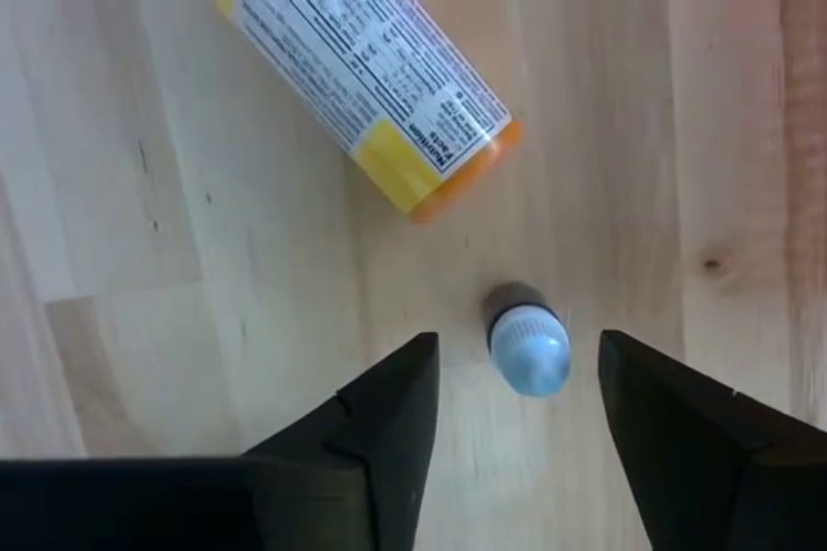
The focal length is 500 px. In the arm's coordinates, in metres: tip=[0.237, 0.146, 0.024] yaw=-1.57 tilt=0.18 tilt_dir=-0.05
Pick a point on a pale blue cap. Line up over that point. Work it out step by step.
Pale blue cap: at (529, 345)
Where the gripper would land: (530, 356)
Offset right in the picture ≈ 0.000 m
Offset up in the picture ≈ 0.004 m
Picture right, in the arm's axes = (cos(yaw), sin(yaw)) = (cos(-1.57), sin(-1.57)) = (0.001, -1.000)
Picture up, in the arm's axes = (-sin(yaw), cos(yaw)) = (1.000, 0.001)
Move = offset right × picture right + offset up × picture up = 0.000 × (0.001, -1.000) + 0.004 × (1.000, 0.001) = (0.004, 0.000) m
New position = tip + move = (0.237, 0.146) + (0.004, 0.000) = (0.241, 0.146) m
Length of the move = √(0.004² + 0.000²) = 0.004 m
Lined up before moving (within 0.02 m)? 0.004 < 0.02, so yes
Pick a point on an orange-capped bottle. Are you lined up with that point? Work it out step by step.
Orange-capped bottle: at (371, 92)
Where the gripper would land: (530, 356)
Offset right in the picture ≈ -0.032 m
Offset up in the picture ≈ 0.055 m
Picture right, in the arm's axes = (cos(yaw), sin(yaw)) = (cos(-1.57), sin(-1.57)) = (0.001, -1.000)
Picture up, in the arm's axes = (-sin(yaw), cos(yaw)) = (1.000, 0.001)
Move = offset right × picture right + offset up × picture up = -0.032 × (0.001, -1.000) + 0.055 × (1.000, 0.001) = (0.055, 0.032) m
New position = tip + move = (0.237, 0.146) + (0.055, 0.032) = (0.292, 0.178) m
Length of the move = √(0.055² + 0.032²) = 0.064 m
Lined up (within 0.02 m)? 0.064 ≥ 0.02, so no
